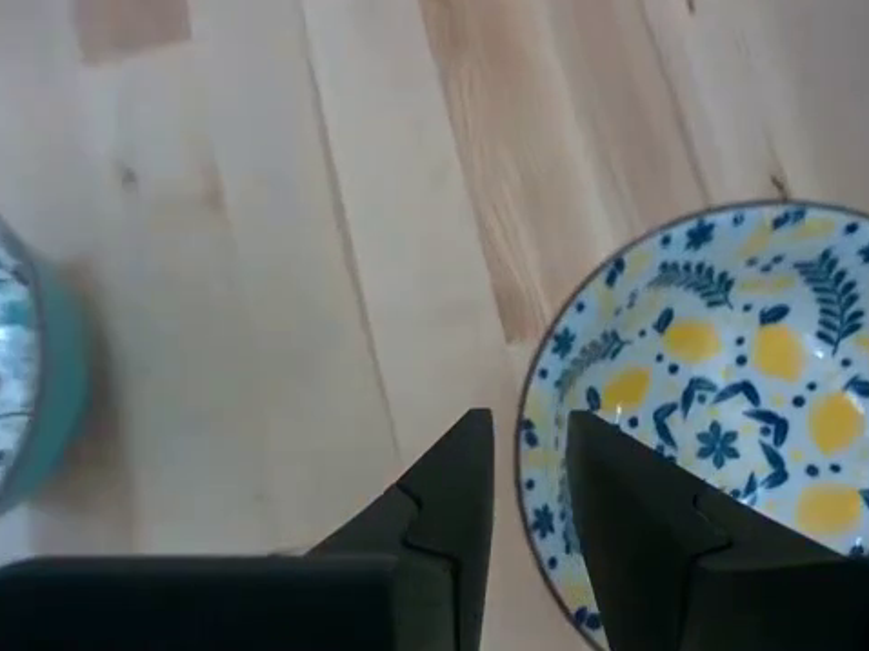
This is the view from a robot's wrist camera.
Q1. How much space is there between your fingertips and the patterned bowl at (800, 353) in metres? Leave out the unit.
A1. 0.107

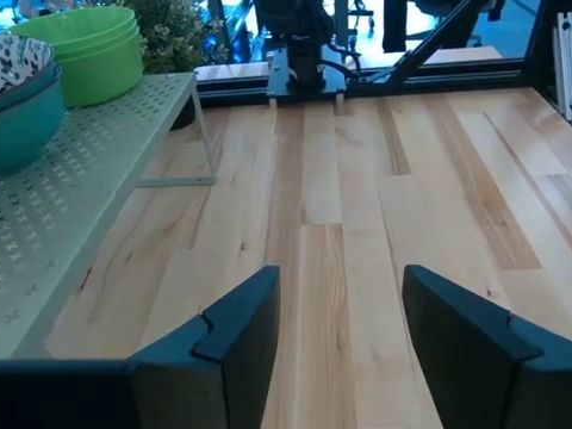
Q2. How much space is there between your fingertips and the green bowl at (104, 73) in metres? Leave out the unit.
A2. 0.330

